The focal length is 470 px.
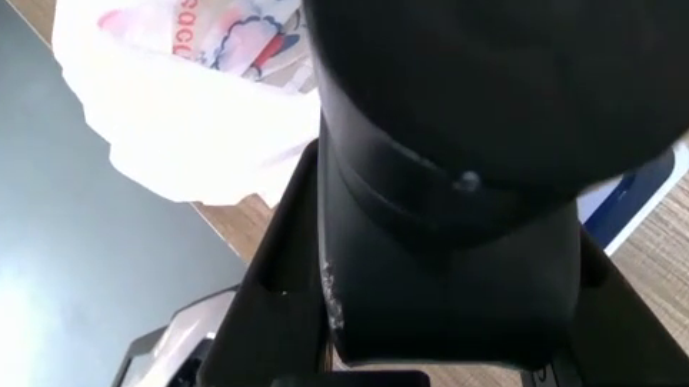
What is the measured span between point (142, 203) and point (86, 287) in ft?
0.82

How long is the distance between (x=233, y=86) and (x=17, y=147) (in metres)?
1.44

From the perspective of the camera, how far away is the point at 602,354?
0.07 m

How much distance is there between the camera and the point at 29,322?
1.25m

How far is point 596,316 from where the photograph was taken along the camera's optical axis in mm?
79

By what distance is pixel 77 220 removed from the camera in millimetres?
1228

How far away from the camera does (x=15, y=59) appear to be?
1.42 m

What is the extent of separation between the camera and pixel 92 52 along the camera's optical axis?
22.7 cm

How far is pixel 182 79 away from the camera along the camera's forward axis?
21.1 centimetres

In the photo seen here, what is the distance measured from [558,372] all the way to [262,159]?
19.7 cm

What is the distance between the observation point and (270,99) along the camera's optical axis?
20.7 centimetres

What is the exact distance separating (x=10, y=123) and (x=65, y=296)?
561 mm

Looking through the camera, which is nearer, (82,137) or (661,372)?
(661,372)

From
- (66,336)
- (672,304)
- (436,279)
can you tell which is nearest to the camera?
(436,279)

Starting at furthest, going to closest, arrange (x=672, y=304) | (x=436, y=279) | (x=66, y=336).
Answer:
(x=66, y=336)
(x=672, y=304)
(x=436, y=279)

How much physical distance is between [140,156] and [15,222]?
1299 mm

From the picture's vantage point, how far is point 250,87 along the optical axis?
0.694ft

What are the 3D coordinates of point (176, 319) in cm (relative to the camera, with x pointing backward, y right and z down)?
(-91.1, -31.4, 23.6)

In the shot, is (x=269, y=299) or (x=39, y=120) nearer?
(x=269, y=299)

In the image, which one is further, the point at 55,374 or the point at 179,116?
the point at 55,374

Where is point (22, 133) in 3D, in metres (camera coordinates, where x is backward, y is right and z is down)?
(-1.363, -0.909, -0.172)

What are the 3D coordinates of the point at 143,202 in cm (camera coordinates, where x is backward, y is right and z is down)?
(-115.9, -48.2, 1.9)
